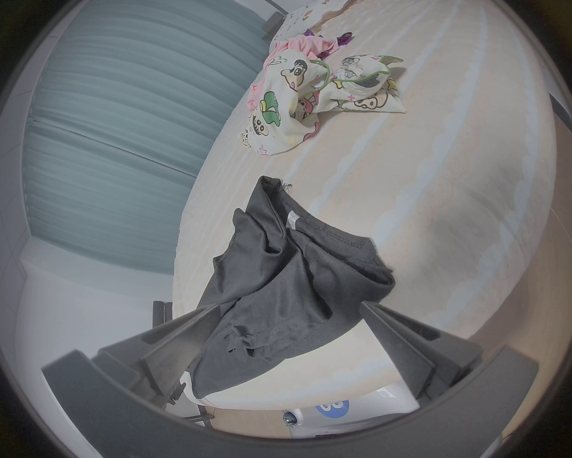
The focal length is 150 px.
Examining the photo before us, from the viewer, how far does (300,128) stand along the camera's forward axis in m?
0.185

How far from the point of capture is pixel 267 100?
0.572 ft

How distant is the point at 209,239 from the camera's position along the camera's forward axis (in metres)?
0.409

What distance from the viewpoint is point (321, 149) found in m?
0.189

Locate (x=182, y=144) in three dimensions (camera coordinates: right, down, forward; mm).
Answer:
(-979, -807, 1191)

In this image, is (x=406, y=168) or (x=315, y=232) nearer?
(x=406, y=168)

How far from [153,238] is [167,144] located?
1226 millimetres

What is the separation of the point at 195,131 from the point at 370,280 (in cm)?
169.5

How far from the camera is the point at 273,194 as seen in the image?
22.1cm

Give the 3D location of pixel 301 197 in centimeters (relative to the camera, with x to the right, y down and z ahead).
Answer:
(2.0, -4.0, 19.2)

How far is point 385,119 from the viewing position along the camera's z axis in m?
0.128

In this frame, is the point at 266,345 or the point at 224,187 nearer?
the point at 266,345

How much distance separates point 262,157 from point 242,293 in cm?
26.0

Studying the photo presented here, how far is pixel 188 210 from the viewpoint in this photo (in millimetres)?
923

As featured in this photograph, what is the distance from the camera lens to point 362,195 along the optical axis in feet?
0.436

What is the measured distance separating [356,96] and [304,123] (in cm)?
8.1

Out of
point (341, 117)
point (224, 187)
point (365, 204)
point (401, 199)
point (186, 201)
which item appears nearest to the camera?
point (401, 199)

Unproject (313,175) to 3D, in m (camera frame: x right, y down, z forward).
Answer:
(0.035, -0.067, 0.187)

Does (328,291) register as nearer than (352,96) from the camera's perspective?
Yes

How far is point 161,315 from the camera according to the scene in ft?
4.916

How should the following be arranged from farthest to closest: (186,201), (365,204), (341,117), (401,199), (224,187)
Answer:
(186,201)
(224,187)
(341,117)
(365,204)
(401,199)

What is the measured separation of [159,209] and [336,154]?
2008 millimetres

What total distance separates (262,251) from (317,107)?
0.198 m
